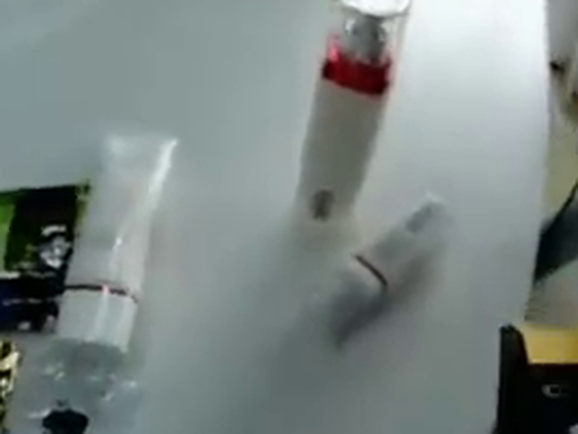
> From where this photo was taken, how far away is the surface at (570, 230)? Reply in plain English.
Depth: 0.316 meters.
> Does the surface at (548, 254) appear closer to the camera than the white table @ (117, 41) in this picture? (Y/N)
Y
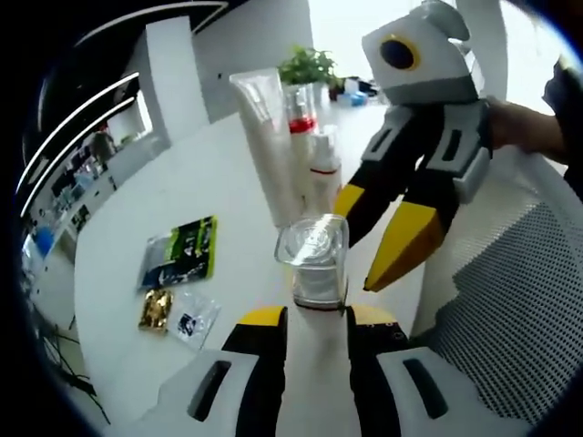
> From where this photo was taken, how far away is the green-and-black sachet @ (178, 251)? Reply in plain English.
Depth: 0.237 meters.
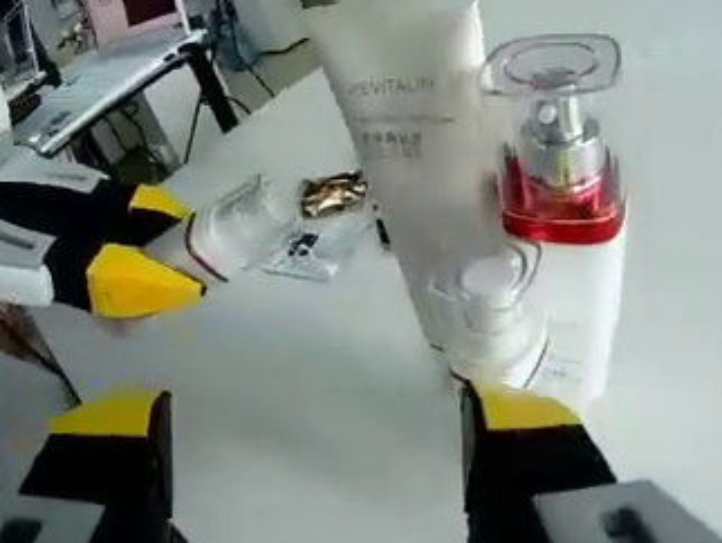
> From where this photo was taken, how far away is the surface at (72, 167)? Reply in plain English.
Depth: 0.214 meters.
